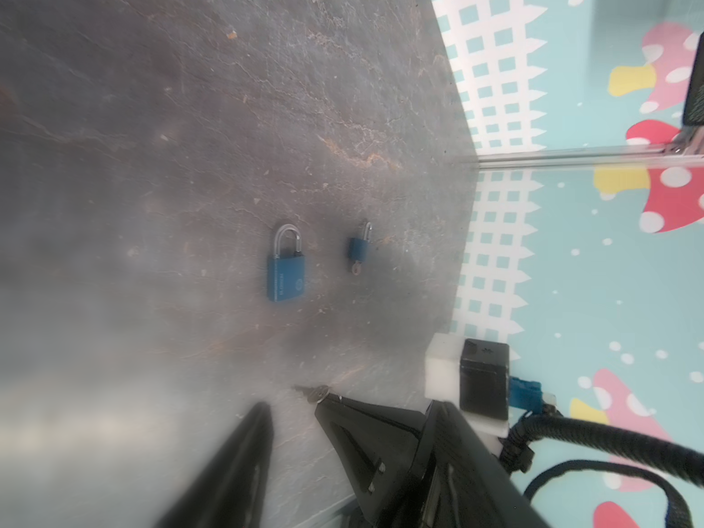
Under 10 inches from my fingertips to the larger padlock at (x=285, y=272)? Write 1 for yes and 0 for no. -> 1
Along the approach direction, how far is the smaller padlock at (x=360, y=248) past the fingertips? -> 10.5 inches
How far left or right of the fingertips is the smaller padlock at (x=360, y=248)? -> right 0.6 inches
